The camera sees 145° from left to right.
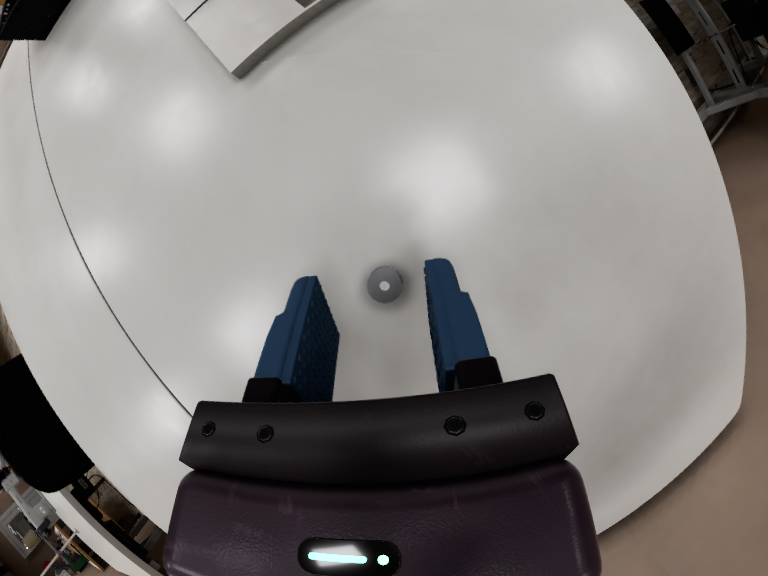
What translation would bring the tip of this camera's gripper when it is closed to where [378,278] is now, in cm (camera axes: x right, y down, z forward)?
(0.0, -1.2, 4.5)

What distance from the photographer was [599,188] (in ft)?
0.53

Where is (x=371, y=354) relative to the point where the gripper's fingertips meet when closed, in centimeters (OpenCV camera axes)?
(-0.6, 3.9, 6.9)

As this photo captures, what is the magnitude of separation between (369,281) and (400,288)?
1.9 cm

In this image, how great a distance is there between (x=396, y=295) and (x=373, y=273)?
0.02 meters

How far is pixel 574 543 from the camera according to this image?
32 mm

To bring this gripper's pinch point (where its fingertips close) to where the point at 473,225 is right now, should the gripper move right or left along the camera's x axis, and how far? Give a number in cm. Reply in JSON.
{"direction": "right", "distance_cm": 5.7}

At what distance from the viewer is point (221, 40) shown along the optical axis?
0.14m

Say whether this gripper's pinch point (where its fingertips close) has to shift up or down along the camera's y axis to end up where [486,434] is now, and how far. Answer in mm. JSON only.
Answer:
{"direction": "down", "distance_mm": 24}

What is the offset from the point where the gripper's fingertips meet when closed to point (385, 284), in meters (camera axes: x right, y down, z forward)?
(0.004, -0.008, 0.047)

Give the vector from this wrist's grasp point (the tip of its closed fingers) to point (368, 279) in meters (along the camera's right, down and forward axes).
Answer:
(-0.006, -0.011, 0.046)

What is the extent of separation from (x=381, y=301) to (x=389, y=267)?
0.02 meters

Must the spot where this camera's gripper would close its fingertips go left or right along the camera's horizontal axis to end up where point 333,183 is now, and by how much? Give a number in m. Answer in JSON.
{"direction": "left", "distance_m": 0.028}

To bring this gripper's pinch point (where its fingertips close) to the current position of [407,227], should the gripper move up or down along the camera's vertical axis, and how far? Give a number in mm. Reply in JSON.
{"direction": "up", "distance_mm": 42}

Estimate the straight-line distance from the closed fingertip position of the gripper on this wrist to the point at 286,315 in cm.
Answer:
4.2

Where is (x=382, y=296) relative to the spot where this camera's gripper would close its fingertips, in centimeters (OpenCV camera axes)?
(0.2, -0.1, 4.8)

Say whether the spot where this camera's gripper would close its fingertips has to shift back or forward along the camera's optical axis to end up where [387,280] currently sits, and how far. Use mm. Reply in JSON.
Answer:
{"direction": "forward", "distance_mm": 45}

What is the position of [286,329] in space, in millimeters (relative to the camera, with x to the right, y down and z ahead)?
(-33, 14, 97)

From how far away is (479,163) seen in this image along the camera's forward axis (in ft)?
0.54

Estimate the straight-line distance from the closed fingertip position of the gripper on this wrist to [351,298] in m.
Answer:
0.06
